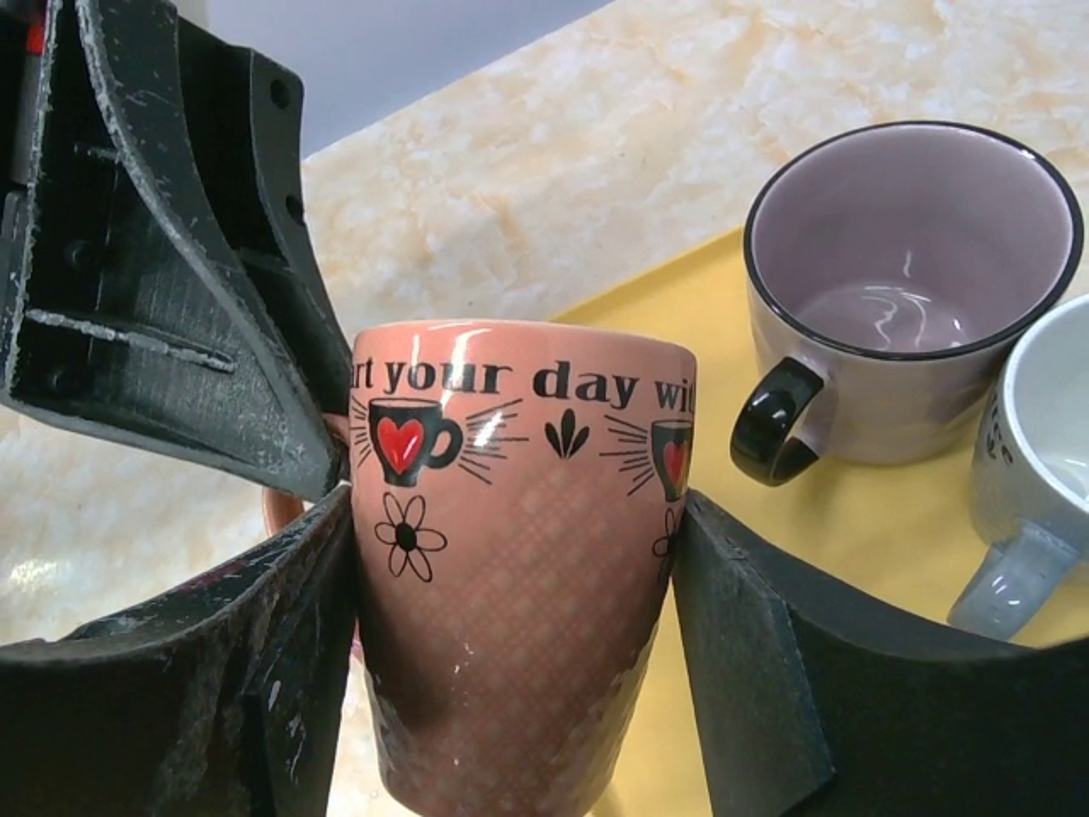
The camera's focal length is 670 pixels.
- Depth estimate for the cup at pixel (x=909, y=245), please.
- About 0.239 metres.
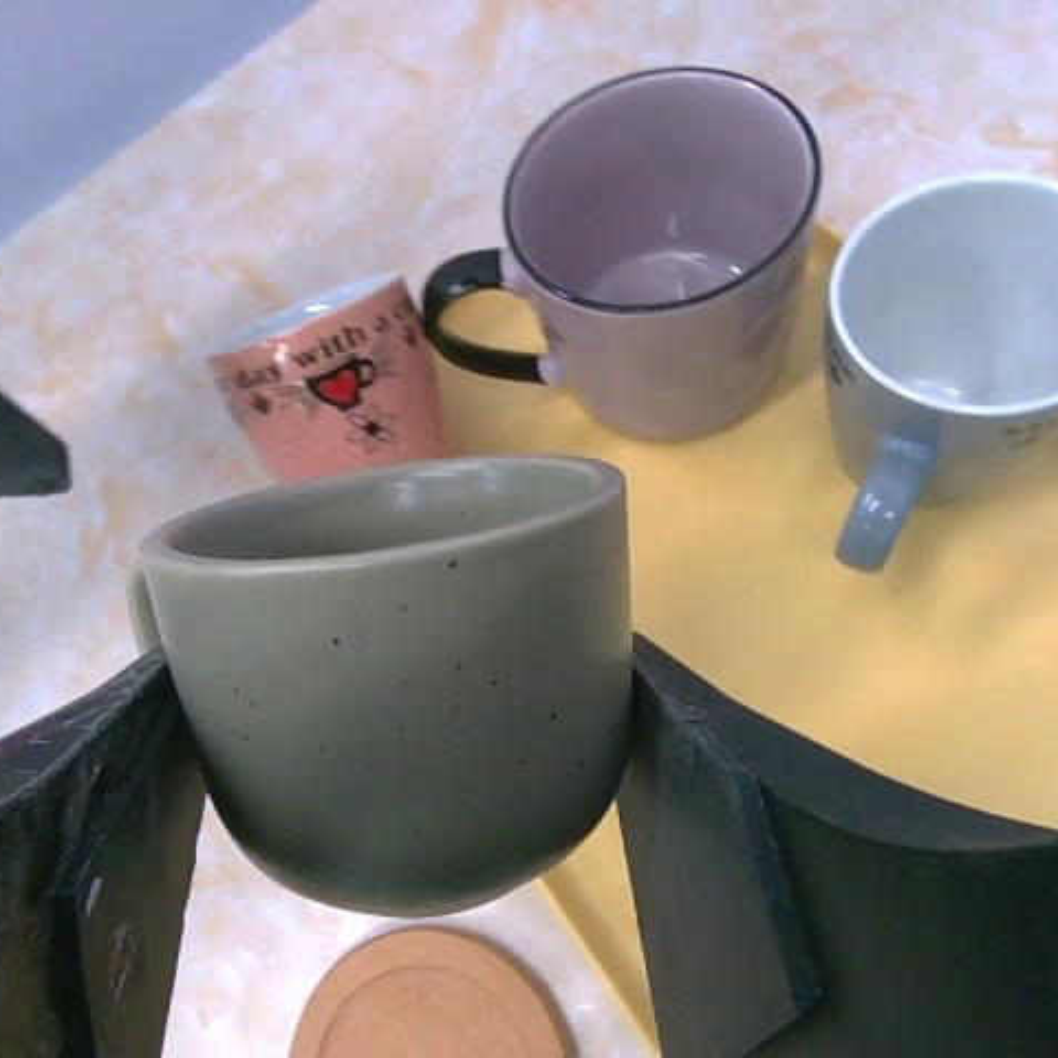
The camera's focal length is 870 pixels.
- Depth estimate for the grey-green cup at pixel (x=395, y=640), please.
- About 0.091 metres.
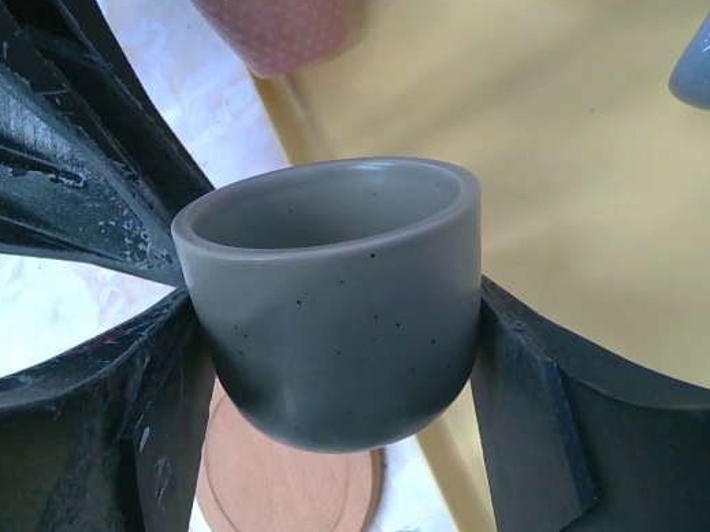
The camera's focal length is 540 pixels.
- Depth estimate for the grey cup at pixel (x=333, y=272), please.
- About 0.086 metres.
